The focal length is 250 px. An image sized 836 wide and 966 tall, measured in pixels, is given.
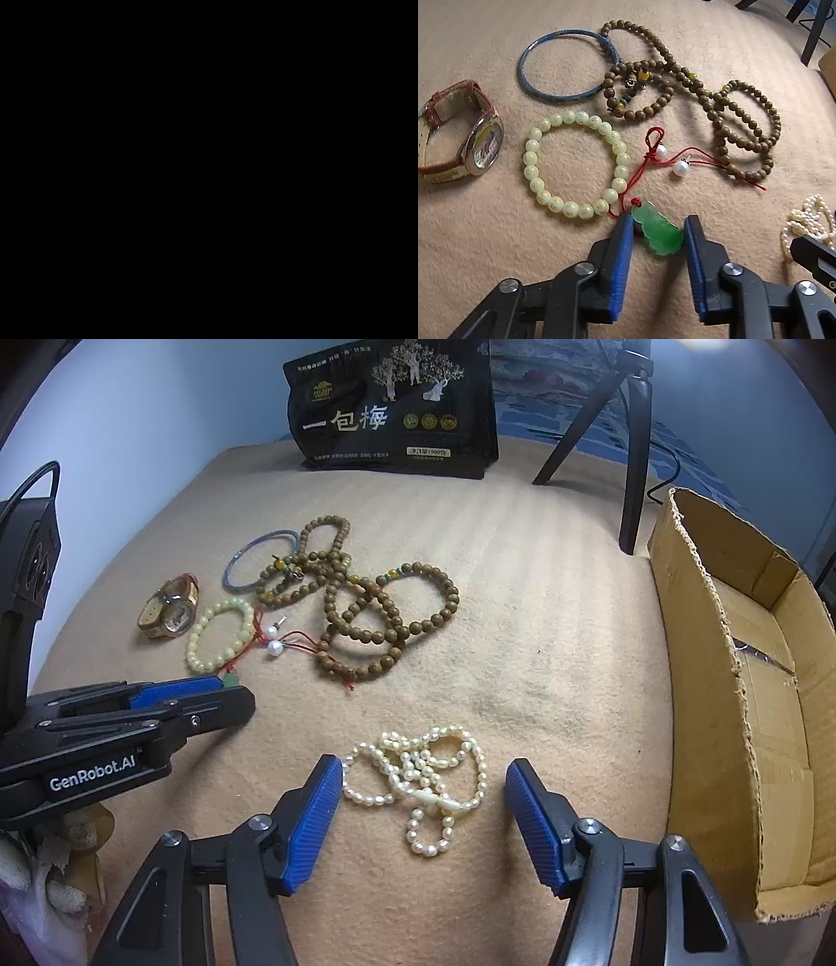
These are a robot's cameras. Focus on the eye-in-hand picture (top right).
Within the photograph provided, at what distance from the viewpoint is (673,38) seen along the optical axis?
0.19 meters

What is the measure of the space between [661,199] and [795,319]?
0.291 feet

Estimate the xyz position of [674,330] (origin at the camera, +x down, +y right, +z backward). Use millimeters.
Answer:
(78, 20, -101)

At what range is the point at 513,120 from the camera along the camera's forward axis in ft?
0.44

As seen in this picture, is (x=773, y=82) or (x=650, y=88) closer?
(x=650, y=88)

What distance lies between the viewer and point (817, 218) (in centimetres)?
14.0

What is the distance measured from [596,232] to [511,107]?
8.9cm

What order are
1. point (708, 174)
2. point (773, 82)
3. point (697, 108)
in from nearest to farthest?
point (708, 174), point (697, 108), point (773, 82)

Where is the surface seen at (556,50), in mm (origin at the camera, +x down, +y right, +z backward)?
(-86, -54, -163)

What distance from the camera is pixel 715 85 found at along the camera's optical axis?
0.576 ft

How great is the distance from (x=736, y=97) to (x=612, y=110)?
0.329 feet

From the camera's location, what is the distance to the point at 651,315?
0.10 m

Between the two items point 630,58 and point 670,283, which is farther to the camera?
point 630,58

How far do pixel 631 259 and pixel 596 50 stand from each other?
5.64 inches

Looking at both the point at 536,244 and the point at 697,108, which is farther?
the point at 697,108

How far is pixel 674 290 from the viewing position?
110 mm

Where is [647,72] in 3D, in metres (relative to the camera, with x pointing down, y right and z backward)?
(-0.063, 0.013, -0.155)

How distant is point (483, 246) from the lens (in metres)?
0.10

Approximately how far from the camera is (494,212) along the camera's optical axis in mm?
111

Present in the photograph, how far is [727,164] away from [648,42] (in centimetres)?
11.7

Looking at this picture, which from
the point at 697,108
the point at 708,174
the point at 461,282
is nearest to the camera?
the point at 461,282

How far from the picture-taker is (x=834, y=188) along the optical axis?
0.16 m

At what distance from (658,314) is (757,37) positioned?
292mm
